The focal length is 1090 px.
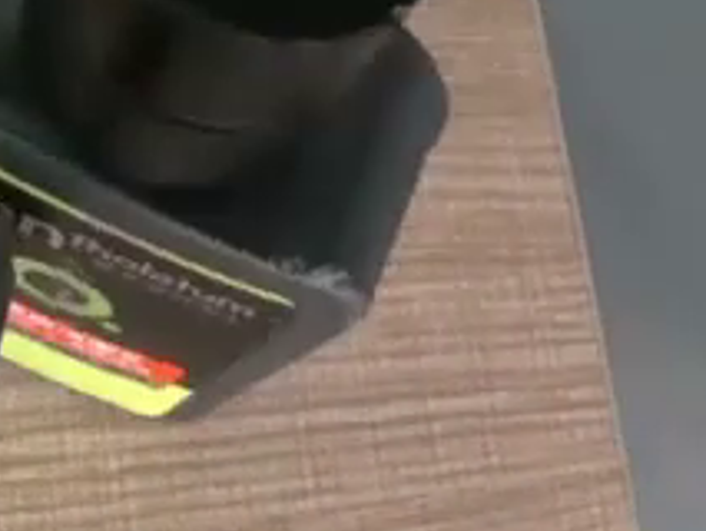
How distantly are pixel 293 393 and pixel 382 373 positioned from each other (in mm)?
21

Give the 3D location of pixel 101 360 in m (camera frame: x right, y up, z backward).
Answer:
(-0.043, -0.016, -0.185)

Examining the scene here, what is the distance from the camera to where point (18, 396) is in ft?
0.666

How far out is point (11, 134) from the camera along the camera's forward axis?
11.7cm

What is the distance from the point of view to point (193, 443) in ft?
0.702

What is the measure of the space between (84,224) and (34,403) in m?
0.082

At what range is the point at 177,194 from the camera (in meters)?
0.126

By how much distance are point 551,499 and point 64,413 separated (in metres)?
0.109

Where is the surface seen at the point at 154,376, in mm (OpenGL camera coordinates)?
(-34, -19, -185)

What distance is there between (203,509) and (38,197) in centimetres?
10.0

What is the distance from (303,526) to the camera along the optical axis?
0.716 ft

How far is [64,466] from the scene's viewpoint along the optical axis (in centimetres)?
20.3

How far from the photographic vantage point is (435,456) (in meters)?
0.233

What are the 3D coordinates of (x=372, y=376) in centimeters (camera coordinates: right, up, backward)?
(0.4, -2.4, -23.2)

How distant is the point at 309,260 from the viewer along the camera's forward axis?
132 millimetres

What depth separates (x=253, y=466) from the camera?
0.217 m
